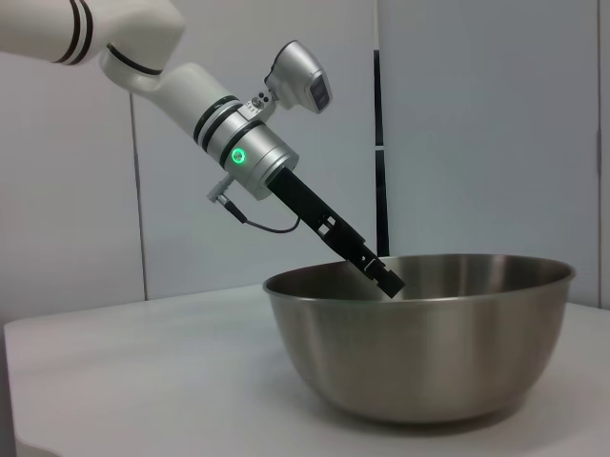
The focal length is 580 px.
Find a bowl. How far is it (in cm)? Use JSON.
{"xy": [428, 334], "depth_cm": 35.8}
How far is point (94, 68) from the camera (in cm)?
79.8
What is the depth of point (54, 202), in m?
0.793
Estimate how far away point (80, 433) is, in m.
0.430
